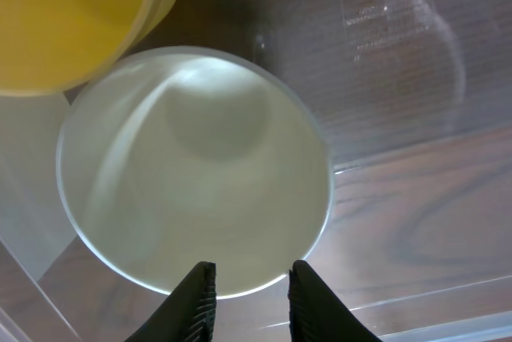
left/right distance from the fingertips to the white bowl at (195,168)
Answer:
1.0 inches to the left or so.
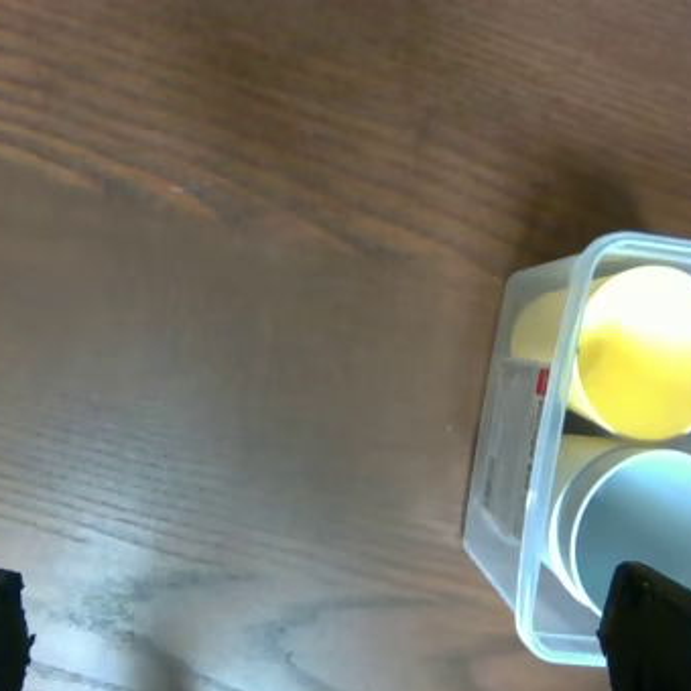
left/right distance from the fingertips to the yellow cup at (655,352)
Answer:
6.7 inches to the right or so.
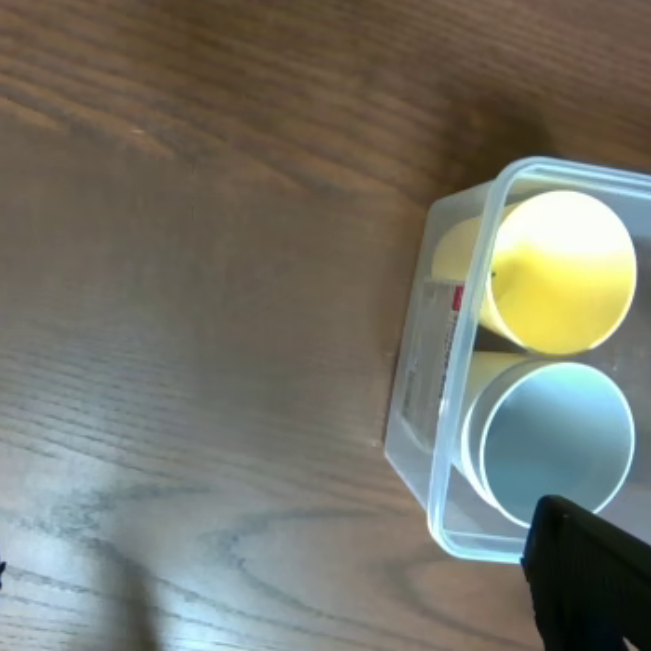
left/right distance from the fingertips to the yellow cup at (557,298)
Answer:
6.4 inches to the right or so.
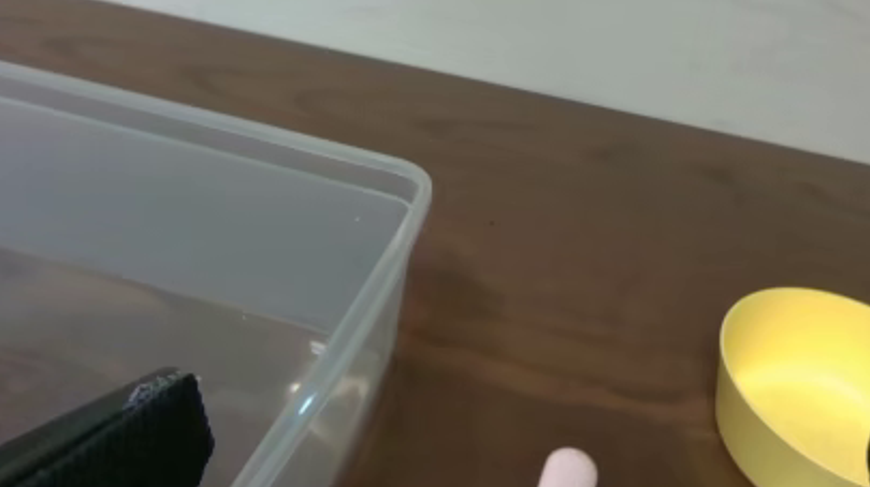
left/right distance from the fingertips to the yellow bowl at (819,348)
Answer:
5.9 inches to the right or so.
